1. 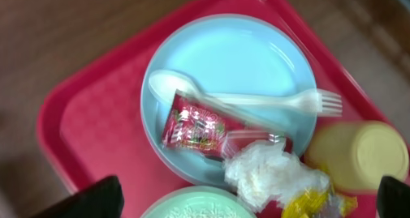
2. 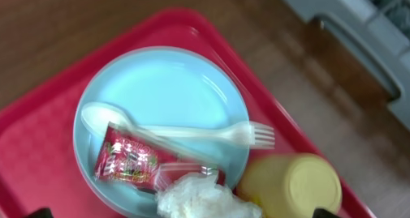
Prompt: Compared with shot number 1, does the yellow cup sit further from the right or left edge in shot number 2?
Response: right

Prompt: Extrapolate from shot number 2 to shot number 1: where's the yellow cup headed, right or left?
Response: right

